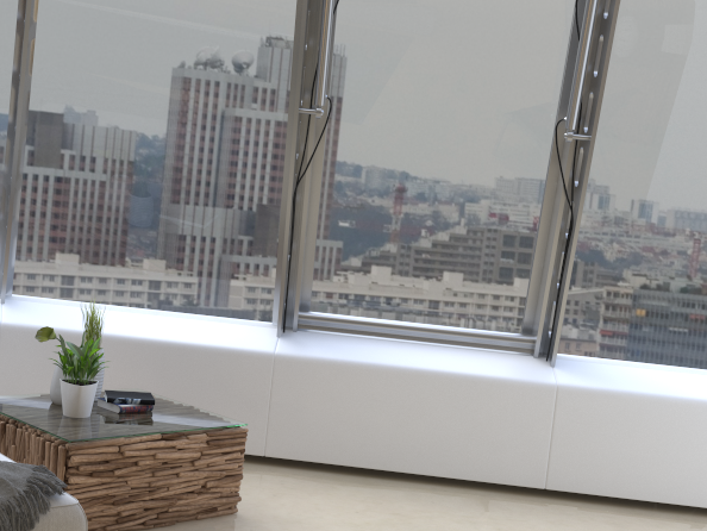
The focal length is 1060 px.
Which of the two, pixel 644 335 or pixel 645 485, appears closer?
pixel 645 485

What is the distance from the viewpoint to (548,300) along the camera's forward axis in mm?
6131

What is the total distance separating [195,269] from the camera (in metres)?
6.20

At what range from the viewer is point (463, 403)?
18.9 feet

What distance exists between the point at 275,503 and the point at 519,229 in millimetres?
2112

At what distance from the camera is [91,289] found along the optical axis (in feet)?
20.6

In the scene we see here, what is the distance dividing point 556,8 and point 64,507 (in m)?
3.73

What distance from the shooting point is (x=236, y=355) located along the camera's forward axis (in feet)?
18.9

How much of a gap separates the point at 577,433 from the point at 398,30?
7.81 ft

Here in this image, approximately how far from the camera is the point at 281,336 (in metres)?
5.98

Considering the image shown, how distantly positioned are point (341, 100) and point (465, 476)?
217cm

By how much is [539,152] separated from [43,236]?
291 cm

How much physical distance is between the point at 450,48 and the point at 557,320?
63.1 inches

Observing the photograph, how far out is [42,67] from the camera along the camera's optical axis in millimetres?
5847

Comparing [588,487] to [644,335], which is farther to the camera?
[644,335]

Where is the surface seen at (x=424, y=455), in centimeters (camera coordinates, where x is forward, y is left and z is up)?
(579, -38, -104)

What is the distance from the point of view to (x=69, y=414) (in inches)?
179

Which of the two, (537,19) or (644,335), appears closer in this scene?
(537,19)

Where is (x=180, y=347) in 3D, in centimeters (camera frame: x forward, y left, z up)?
(578, 96, -45)

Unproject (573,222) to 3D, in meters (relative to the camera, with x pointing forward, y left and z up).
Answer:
(5.73, -1.17, 0.23)

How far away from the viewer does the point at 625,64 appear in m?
5.73
